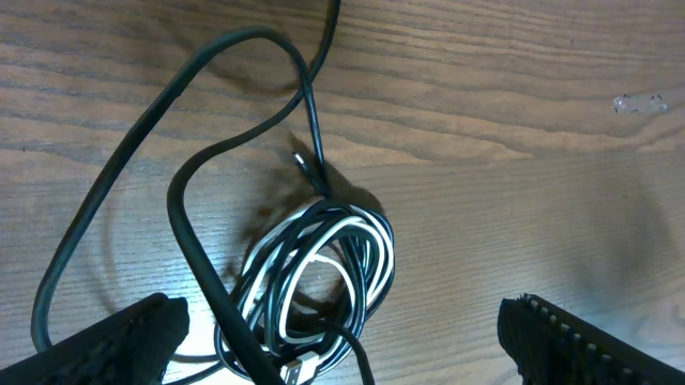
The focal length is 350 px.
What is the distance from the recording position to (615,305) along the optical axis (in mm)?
358

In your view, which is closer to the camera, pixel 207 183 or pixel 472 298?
pixel 207 183

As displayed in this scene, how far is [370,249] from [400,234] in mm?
39

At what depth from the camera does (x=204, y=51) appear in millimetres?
186

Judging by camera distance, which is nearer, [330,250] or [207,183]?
[207,183]

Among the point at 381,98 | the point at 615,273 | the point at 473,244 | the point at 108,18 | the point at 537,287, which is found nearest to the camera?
the point at 108,18

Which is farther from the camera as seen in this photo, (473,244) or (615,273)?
(615,273)

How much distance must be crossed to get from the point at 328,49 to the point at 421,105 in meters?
0.07

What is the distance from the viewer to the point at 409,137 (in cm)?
24.0

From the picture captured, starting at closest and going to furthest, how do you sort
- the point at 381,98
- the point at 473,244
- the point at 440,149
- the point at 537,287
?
1. the point at 381,98
2. the point at 440,149
3. the point at 473,244
4. the point at 537,287

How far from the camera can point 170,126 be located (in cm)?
18.5

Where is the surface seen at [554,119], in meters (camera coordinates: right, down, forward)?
(0.176, -0.062, 0.290)

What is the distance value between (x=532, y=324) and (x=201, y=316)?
0.599ft

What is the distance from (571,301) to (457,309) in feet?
0.45

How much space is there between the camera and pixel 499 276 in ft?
0.95

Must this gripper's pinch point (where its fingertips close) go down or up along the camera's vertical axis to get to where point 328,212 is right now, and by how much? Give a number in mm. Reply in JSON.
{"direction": "up", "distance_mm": 23}

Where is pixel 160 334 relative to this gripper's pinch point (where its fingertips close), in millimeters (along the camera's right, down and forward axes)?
(-45, 1, -10)

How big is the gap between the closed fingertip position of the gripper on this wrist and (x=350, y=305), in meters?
0.13

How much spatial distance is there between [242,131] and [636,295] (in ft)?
1.43

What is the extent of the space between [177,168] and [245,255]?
63 millimetres

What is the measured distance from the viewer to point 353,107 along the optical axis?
0.22 metres

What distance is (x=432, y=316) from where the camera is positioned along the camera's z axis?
27.0 centimetres

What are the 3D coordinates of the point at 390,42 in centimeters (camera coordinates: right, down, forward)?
(2.9, -9.8, 22.6)

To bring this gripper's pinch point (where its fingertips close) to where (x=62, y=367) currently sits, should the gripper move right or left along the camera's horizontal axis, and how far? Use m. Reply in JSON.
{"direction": "left", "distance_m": 0.045}

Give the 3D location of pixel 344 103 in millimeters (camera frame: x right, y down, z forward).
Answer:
(-1, -57, 219)

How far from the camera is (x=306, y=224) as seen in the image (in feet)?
0.62

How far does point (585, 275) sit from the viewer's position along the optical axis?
0.33 m
